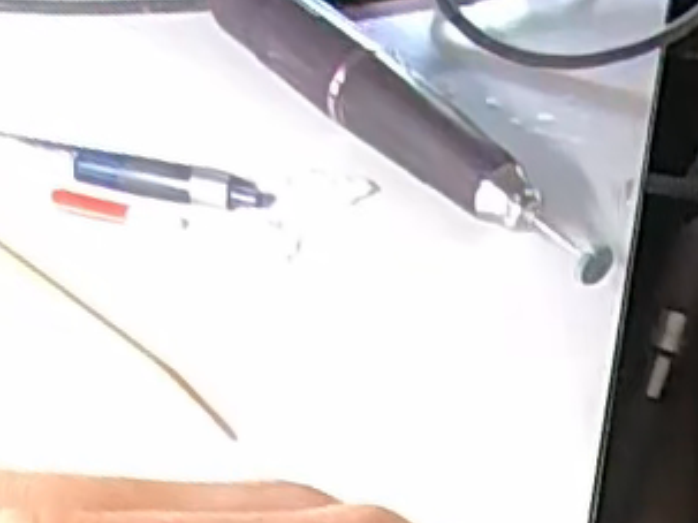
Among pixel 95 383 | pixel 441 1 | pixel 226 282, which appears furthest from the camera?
pixel 441 1

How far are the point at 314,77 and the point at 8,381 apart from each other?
141mm

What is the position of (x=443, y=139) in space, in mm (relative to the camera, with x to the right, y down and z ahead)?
(27, -34, 363)

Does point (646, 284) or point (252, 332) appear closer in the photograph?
point (252, 332)

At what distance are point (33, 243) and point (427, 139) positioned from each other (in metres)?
0.112

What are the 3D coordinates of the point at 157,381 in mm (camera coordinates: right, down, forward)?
(-46, 29, 316)

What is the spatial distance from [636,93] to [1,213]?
20.2cm

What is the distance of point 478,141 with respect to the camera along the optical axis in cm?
36.1

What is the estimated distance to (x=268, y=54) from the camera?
421 mm

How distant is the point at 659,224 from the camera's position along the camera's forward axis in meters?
0.551

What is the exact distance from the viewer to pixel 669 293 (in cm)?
52.4

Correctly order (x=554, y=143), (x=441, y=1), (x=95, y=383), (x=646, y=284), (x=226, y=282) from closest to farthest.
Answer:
(x=95, y=383) < (x=226, y=282) < (x=554, y=143) < (x=441, y=1) < (x=646, y=284)

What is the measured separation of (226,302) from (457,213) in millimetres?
68

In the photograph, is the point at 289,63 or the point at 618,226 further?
the point at 289,63

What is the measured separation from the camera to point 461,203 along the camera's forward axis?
0.359 meters

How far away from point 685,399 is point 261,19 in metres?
0.230

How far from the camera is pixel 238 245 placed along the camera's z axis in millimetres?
364

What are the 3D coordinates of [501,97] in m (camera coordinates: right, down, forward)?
(0.049, -0.053, 0.419)

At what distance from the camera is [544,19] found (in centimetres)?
47.1

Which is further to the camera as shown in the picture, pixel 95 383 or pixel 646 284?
pixel 646 284

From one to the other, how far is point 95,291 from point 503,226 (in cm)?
11.0

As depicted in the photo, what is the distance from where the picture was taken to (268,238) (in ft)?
1.199

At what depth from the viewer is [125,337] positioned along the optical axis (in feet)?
1.083
